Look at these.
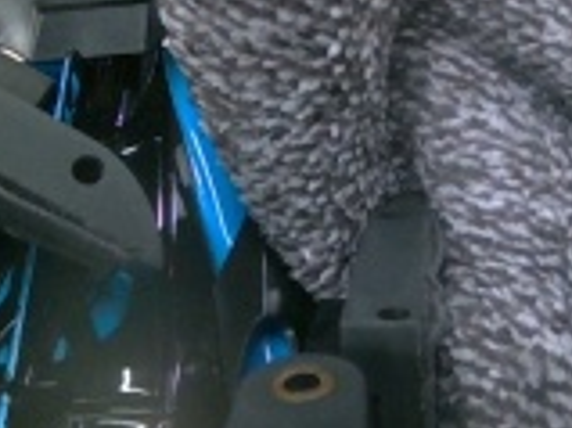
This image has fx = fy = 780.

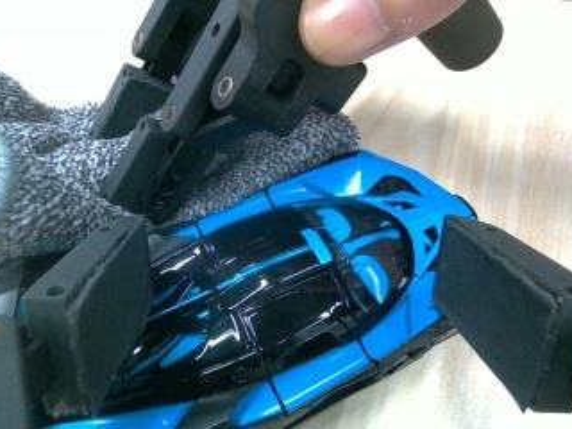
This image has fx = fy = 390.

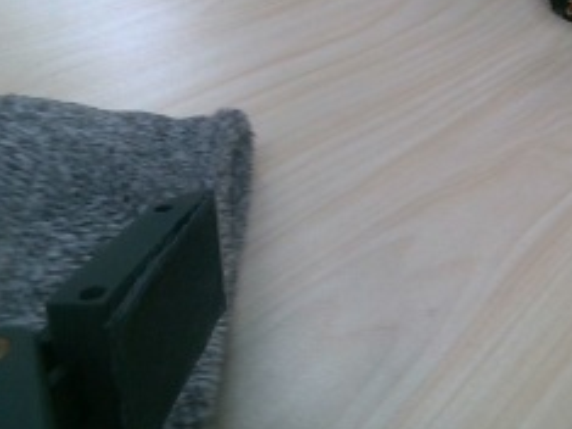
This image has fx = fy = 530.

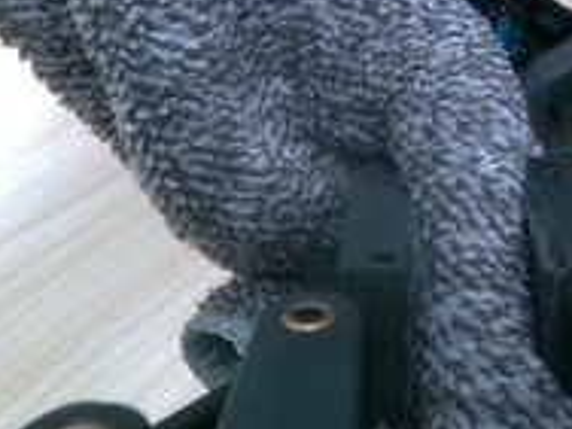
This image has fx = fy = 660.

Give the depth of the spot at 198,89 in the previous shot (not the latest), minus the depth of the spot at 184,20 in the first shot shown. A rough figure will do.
7 in.
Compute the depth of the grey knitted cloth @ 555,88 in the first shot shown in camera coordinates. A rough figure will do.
3 in.
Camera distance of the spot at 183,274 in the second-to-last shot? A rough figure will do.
3 in.
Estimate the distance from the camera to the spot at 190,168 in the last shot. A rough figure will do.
4 in.
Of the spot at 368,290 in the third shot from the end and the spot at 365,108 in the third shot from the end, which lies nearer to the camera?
The spot at 368,290 in the third shot from the end.
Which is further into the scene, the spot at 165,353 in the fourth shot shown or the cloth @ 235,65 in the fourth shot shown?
The spot at 165,353 in the fourth shot shown.
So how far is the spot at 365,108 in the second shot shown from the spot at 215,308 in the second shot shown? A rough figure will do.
5 in.
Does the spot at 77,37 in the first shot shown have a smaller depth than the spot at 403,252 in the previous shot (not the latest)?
Yes.
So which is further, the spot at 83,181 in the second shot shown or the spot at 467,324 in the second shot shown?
The spot at 83,181 in the second shot shown.
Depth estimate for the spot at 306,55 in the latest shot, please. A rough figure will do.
4 in.
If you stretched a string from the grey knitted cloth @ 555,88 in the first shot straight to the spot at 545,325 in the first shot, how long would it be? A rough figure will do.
1 in.
